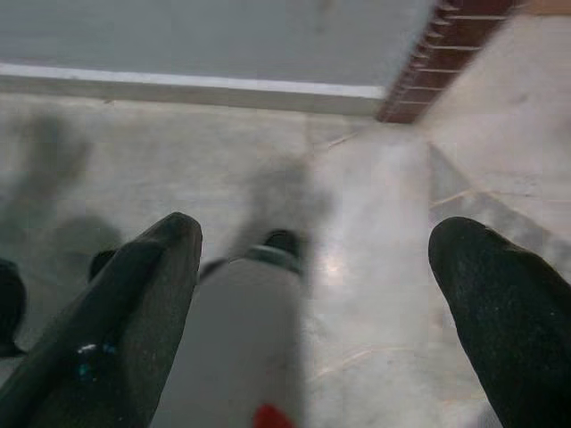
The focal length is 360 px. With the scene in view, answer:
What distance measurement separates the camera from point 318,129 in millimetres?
652

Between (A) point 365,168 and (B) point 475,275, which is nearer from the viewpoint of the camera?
(B) point 475,275

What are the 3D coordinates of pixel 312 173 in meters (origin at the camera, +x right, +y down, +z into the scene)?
(0.048, -0.065, 0.648)

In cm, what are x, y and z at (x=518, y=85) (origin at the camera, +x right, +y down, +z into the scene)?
(41.1, -22.0, 63.6)

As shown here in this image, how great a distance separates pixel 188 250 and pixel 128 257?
2.1cm

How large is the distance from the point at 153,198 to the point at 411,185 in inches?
18.24

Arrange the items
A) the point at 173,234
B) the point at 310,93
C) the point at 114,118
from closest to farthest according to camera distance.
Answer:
the point at 173,234
the point at 310,93
the point at 114,118

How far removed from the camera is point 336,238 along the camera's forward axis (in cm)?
63.9

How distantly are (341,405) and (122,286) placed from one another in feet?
2.17

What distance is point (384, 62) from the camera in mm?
480

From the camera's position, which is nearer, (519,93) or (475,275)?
(475,275)

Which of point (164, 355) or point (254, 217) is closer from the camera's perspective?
point (164, 355)

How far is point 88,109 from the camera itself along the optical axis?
2.229 ft

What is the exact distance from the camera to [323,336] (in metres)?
0.63

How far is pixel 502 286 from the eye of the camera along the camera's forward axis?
0.07m

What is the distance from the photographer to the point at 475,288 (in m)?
0.08

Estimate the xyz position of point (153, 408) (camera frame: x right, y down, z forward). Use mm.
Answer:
(-27, 40, 73)

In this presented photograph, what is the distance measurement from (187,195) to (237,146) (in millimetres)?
127

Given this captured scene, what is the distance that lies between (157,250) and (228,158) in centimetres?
59.9

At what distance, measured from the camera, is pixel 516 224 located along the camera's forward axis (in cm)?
62.5

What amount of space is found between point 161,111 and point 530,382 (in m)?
0.70

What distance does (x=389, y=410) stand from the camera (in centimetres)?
62.0

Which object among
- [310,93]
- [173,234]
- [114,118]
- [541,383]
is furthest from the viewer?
[114,118]
